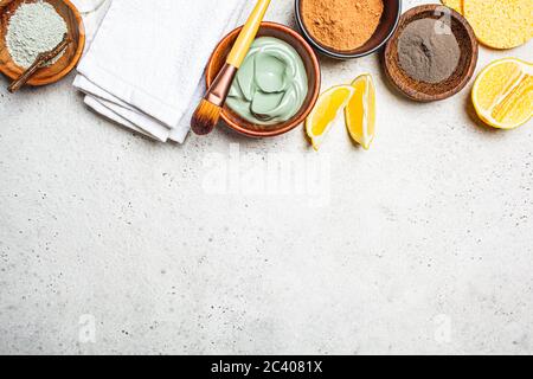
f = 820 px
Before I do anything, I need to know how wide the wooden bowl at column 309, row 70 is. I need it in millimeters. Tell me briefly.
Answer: Maybe 103 millimeters.
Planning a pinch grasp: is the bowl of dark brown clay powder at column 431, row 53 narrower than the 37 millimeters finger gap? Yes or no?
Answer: no
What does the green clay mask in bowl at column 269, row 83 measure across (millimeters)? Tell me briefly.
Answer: Probably around 78 millimeters.
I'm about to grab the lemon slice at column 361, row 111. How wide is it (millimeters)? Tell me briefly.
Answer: Around 28 millimeters, I'd say.
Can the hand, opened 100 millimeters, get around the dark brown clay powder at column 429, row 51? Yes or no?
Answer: yes
